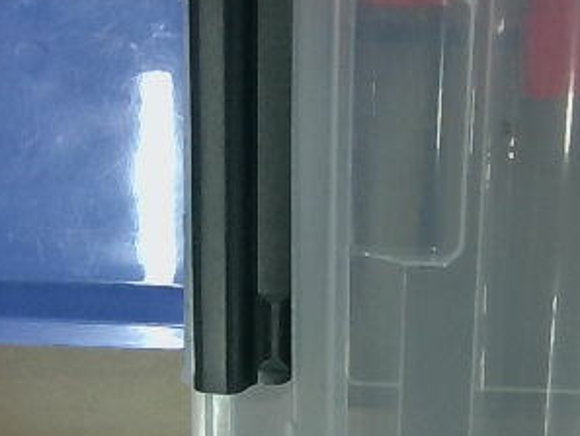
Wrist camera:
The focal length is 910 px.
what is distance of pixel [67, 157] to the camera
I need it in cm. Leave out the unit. 45.4
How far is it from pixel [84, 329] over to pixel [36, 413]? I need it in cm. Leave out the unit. 7.0
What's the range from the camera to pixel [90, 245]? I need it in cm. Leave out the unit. 46.3
